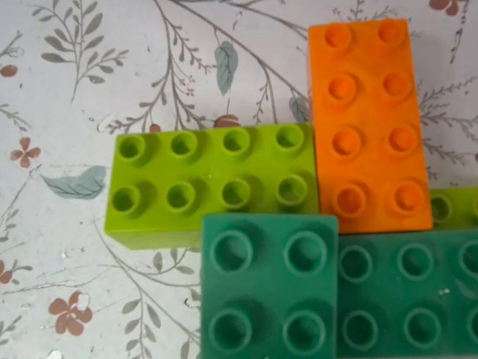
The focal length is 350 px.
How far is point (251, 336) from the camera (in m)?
0.085
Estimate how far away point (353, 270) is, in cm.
10.3
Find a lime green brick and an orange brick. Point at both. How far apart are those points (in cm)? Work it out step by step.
Lime green brick: pixel (182, 176), depth ≈ 12.3 cm
Orange brick: pixel (365, 115), depth ≈ 11.7 cm
Difference in the image plane ≈ 6.5 cm
Depth difference = 12.3 - 11.7 = 0.6 cm
Straight-line distance = √(difference in the image plane² + depth difference²) = √(6.5² + 0.6²) = 6.5 cm
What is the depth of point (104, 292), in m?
0.143
